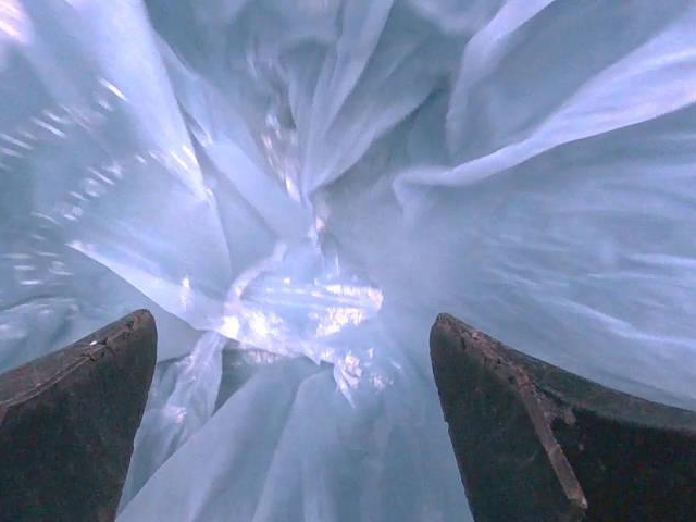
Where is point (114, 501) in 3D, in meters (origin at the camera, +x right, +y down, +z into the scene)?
(-0.058, 0.060, 0.110)

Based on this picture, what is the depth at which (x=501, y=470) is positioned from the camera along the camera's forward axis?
0.329ft

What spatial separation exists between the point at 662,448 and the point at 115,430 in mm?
109

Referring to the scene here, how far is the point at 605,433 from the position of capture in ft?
0.225

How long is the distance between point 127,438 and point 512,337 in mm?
109

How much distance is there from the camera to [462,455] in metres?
0.124

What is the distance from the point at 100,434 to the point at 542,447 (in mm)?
92

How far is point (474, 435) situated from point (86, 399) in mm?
89

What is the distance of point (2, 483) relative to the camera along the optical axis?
0.066m

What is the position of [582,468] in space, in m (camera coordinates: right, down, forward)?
(0.035, 0.031, 0.074)

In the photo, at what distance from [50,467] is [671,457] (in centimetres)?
9.5

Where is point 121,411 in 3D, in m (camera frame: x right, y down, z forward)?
(-0.057, 0.038, 0.113)

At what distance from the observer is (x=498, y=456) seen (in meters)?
0.102

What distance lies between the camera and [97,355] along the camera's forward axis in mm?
100

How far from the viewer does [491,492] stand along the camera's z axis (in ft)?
0.345

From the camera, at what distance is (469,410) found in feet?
0.389

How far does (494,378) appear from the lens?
10.4 centimetres
